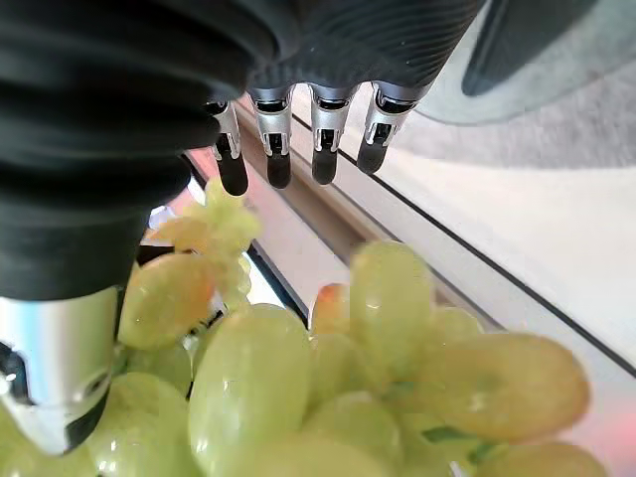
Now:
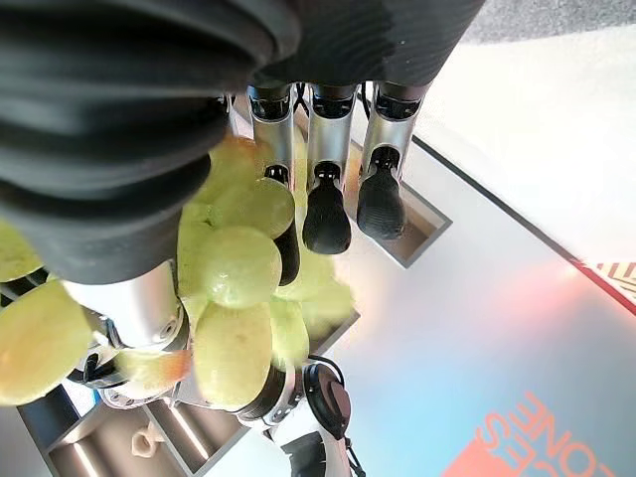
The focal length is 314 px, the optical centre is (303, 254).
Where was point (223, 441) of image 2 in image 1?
out of view
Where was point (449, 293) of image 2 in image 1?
hidden
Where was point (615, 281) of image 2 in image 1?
out of view
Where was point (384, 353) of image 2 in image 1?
out of view
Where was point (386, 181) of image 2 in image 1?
moved
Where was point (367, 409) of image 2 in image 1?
out of view
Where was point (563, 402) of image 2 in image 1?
out of view
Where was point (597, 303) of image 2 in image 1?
out of view
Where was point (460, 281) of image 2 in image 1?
hidden
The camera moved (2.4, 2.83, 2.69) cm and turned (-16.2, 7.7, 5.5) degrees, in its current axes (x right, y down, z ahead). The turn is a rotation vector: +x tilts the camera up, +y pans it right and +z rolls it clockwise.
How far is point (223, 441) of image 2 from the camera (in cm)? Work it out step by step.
Same point in image 1: out of view, so can't triangulate
Depth ~ 113.2 cm
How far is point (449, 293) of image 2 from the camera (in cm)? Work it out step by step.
Same point in image 1: hidden, so can't triangulate
Depth ~ 124.0 cm
